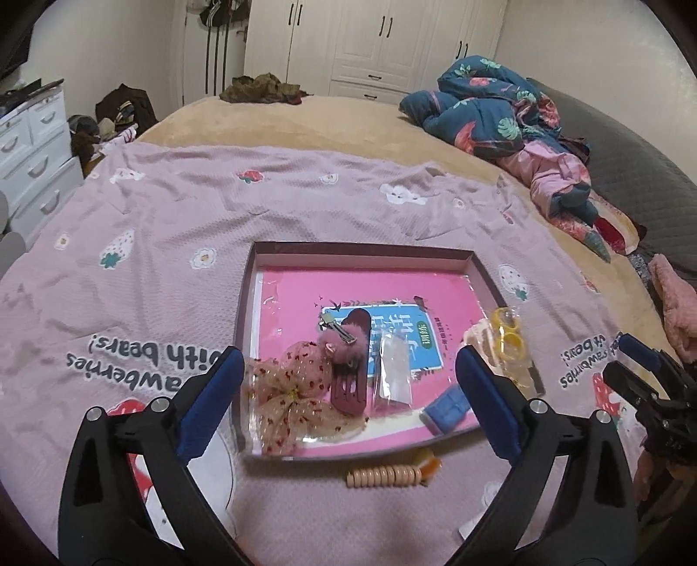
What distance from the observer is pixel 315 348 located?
22.9cm

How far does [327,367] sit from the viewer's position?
22.5 cm

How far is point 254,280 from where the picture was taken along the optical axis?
0.957 feet

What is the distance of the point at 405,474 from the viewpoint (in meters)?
0.171

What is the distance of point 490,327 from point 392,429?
159mm

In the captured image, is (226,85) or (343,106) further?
(226,85)

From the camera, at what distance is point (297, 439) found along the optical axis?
0.168 m

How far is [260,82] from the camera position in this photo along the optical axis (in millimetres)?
961

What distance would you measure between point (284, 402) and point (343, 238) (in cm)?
23.6

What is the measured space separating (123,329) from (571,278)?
73.5cm

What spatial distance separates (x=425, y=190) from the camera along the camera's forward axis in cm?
52.4

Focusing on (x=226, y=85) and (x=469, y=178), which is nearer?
(x=469, y=178)

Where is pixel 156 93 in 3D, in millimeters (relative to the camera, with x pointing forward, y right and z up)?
(1707, -1950, 1873)

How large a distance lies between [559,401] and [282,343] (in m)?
0.348

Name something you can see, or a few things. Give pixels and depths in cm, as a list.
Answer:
- dark maroon hair clip (351, 379): 23.0 cm
- sheer dotted bow (292, 392): 19.8 cm
- shallow box (362, 253): 33.0 cm
- fuzzy pink hair clip (344, 338): 22.4 cm
- purple blanket (153, 261): 27.2 cm

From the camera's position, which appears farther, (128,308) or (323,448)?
(128,308)

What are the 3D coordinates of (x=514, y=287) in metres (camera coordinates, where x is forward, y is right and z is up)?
(0.358, 0.256, -0.015)

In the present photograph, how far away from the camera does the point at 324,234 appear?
1.185ft
